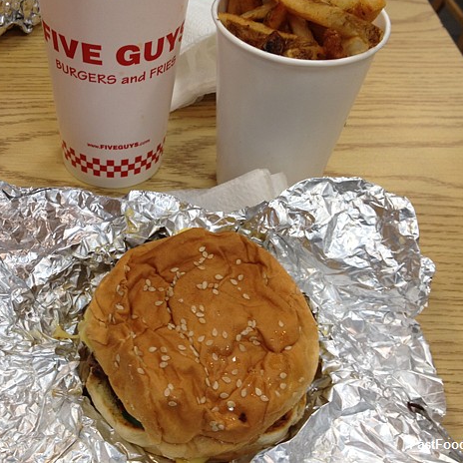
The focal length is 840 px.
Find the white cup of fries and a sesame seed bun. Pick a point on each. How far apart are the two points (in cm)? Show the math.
White cup of fries: at (289, 62), depth ≈ 41.9 cm
Sesame seed bun: at (201, 346), depth ≈ 38.8 cm
Difference across the image ≈ 14.5 cm
Depth difference = 41.9 − 38.8 = 3.1 cm
Distance = √(difference across the image² + depth difference²) = √(14.5² + 3.1²) = 14.8 cm
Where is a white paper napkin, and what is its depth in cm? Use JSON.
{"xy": [197, 51], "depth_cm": 54.0}
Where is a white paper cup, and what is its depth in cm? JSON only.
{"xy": [281, 105], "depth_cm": 44.1}
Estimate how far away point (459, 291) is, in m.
0.451
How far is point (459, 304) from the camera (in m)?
0.445
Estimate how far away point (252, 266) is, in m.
0.417
